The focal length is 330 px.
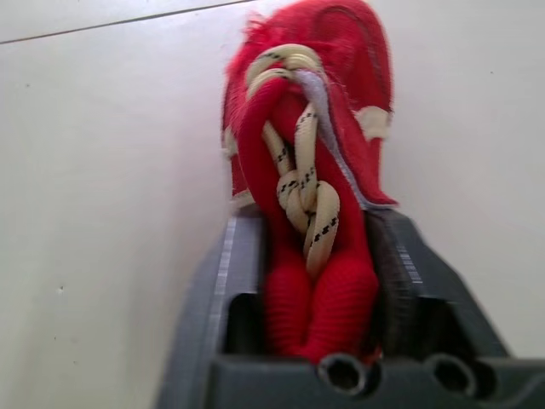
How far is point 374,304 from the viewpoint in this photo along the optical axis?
2.60 inches

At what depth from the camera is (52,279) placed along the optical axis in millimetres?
117

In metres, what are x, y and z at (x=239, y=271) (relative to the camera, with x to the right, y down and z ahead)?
(-0.006, 0.012, 0.062)

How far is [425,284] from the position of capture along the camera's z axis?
6.1cm

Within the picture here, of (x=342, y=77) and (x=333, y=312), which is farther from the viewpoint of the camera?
(x=342, y=77)

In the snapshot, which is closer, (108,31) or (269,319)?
(269,319)

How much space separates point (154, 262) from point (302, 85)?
7.9 cm

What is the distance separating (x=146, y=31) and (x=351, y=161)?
16.9 cm

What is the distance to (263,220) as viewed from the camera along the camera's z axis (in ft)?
0.25

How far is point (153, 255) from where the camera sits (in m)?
0.12

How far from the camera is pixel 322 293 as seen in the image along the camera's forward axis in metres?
0.07

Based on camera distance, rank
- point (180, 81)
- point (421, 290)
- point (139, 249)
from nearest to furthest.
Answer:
1. point (421, 290)
2. point (139, 249)
3. point (180, 81)

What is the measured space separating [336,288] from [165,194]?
0.09 meters

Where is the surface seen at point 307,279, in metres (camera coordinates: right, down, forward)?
(0.007, 0.016, 0.070)

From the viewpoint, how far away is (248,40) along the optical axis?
0.338 feet

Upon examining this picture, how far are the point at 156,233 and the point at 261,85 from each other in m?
0.07

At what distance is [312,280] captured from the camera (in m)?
0.07

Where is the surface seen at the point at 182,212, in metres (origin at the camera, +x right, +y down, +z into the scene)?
(-0.035, 0.003, 0.126)

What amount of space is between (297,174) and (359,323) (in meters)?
0.04

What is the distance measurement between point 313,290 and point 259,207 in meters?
0.02

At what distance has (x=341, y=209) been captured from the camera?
0.249 feet

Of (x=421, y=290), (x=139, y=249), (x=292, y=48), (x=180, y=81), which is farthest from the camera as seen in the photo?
(x=180, y=81)
